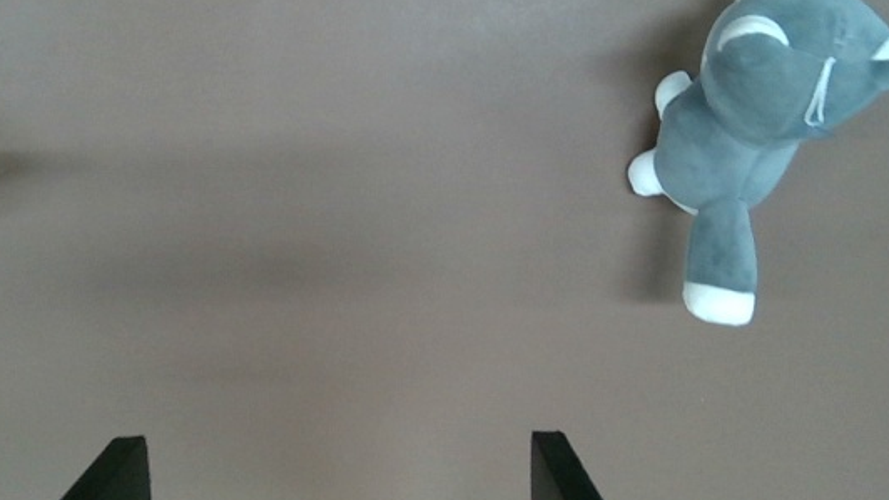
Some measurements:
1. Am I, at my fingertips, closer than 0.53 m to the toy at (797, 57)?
Yes
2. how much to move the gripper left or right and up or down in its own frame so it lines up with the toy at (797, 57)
0.285 m to the right; 0.127 m up
